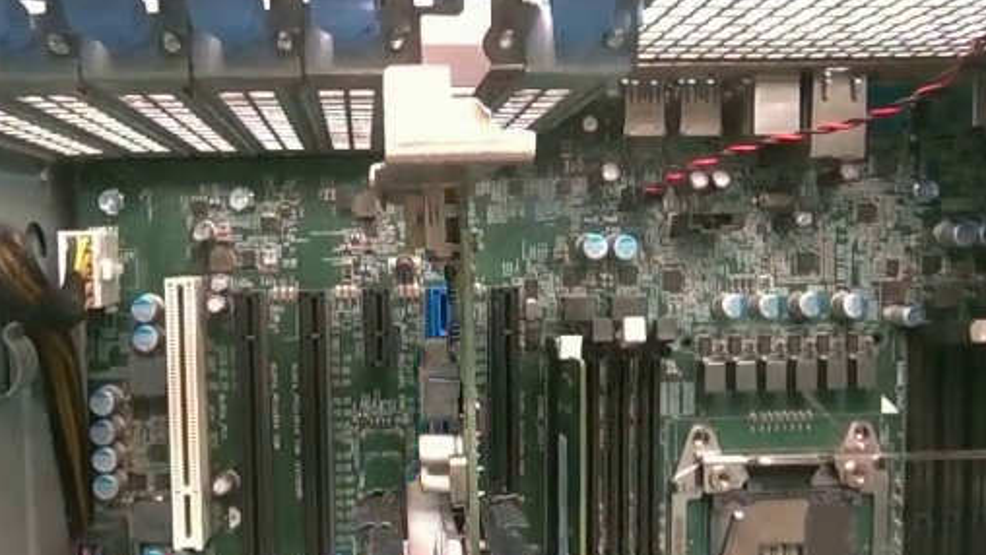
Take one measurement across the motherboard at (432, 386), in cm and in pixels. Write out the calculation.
Actual size ≈ 27.2 cm
Opposite edges: (91, 396), (908, 374)
Size in pixels = √((908 - 91)² + (396 - 374)²) = 817 px
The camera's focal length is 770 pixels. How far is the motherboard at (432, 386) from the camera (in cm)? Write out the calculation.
Distance = focal length · actual size / size in pixels = 770 · 27.2 / 817 = 25.6 cm
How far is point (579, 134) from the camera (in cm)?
24.9
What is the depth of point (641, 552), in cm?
25.4
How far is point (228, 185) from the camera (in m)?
0.25
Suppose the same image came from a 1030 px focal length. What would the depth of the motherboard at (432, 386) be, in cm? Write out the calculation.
Distance = focal length · actual size / size in pixels = 1030 · 27.2 / 817 = 34.3 cm
